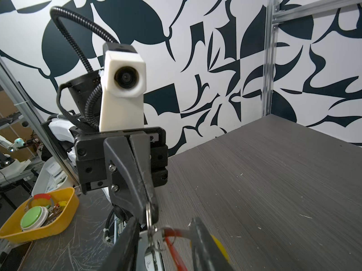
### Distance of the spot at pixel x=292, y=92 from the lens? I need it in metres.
0.743

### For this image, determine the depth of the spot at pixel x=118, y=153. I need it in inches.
5.1

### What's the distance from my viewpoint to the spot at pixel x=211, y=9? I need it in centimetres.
60.9

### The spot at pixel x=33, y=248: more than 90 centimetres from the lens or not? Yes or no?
No

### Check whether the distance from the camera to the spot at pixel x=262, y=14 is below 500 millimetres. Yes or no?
No

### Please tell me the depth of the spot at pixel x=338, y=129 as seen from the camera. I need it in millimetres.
633

